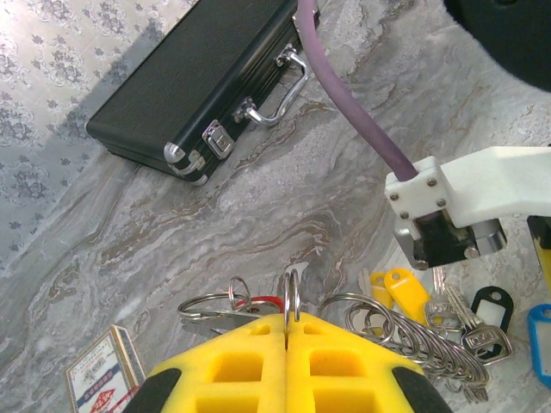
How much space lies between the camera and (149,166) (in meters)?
0.423

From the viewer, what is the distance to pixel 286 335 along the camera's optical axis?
0.077 m

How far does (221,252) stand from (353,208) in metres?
0.132

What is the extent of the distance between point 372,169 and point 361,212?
4.5 cm

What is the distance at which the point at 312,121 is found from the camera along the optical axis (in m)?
0.374

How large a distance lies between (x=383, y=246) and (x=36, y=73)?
0.525 metres

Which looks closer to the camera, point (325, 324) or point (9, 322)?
point (325, 324)

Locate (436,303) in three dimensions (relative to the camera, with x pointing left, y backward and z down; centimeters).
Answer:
(-10.6, -22.9, 6.6)

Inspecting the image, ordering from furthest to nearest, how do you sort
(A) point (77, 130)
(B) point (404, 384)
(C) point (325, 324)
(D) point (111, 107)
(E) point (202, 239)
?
(A) point (77, 130) > (D) point (111, 107) > (E) point (202, 239) > (C) point (325, 324) > (B) point (404, 384)

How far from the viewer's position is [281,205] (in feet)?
1.081

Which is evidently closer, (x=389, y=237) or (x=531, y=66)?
(x=531, y=66)

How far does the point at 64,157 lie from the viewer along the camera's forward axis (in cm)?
52.2

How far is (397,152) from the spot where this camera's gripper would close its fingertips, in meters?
0.074

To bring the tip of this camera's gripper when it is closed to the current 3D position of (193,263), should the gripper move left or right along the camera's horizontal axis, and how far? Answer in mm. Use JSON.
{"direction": "left", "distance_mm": 87}

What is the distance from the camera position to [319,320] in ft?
0.279

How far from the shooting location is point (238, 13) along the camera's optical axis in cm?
44.3

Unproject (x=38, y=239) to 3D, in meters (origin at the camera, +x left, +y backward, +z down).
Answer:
(0.337, -0.467, 0.045)

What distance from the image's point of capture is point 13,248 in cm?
48.0

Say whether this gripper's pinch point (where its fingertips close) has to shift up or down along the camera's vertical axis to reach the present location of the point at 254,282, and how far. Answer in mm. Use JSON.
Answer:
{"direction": "down", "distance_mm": 31}

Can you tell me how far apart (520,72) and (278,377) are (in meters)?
0.076

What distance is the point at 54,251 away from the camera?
0.437m

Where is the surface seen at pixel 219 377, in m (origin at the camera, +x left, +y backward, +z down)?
(0.013, -0.070, 0.035)

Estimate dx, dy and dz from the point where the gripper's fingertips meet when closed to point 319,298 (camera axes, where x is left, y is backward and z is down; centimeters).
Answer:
(-3.0, -17.2, 3.7)

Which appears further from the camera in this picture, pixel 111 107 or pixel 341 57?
pixel 111 107

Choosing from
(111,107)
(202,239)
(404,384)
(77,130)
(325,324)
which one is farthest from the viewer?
(77,130)

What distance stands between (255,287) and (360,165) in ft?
0.486

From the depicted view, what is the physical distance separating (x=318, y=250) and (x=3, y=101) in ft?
1.547
